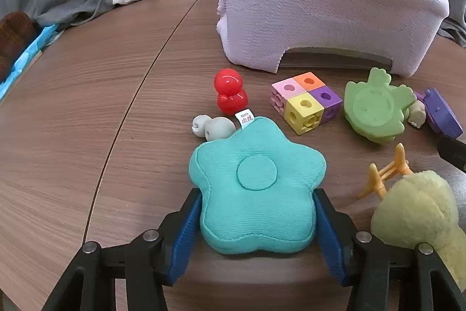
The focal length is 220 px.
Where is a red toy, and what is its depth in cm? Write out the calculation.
Location: (231, 99)
Opposite edges: (218, 94), (241, 87)
Size in pixels = sqrt((241 - 218)^2 + (94 - 87)^2) = 24 px
Actual size ≈ 1.7 cm
Depth = focal length * actual size / size in pixels = 220 * 1.7 / 24 = 15.6 cm
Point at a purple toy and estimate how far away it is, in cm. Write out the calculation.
Location: (330, 101)
Opposite edges: (322, 86), (333, 118)
Size in pixels = sqrt((333 - 322)^2 + (118 - 86)^2) = 34 px
Actual size ≈ 2.6 cm
Depth = focal length * actual size / size in pixels = 220 * 2.6 / 34 = 16.8 cm
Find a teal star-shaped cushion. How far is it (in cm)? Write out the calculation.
Location: (256, 180)
Opposite edges: (197, 186), (319, 183)
Size in pixels = sqrt((319 - 197)^2 + (186 - 183)^2) = 122 px
Actual size ≈ 6.3 cm
Depth = focal length * actual size / size in pixels = 220 * 6.3 / 122 = 11.4 cm
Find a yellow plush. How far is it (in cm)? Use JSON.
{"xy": [418, 211], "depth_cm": 7.4}
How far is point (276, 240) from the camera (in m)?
0.091
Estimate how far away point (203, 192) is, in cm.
10.7
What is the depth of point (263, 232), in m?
0.092
